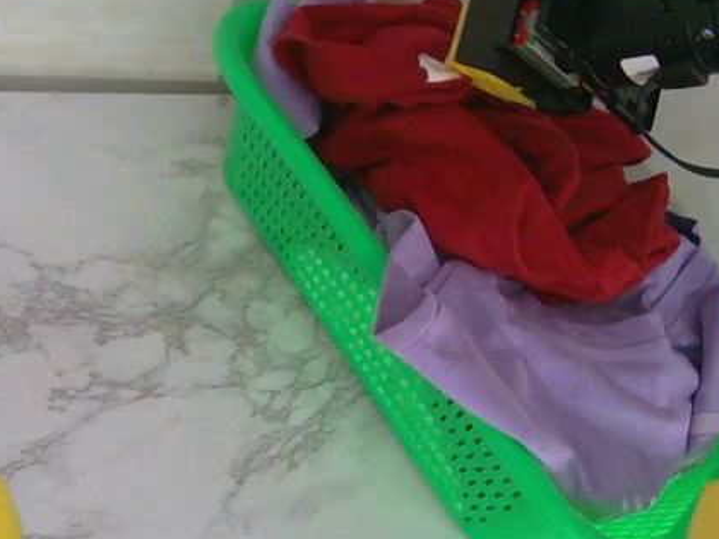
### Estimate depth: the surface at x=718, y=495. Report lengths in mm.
Roughly 88 mm from the viewpoint.

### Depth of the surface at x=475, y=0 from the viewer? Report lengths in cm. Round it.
Approximately 34 cm.

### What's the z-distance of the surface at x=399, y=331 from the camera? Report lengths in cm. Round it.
The surface at x=399, y=331 sits about 27 cm away.

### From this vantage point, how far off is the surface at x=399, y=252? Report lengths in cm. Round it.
It's about 31 cm away.

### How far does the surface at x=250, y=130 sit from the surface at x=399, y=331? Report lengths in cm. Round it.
17 cm

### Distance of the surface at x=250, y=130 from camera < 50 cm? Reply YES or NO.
YES

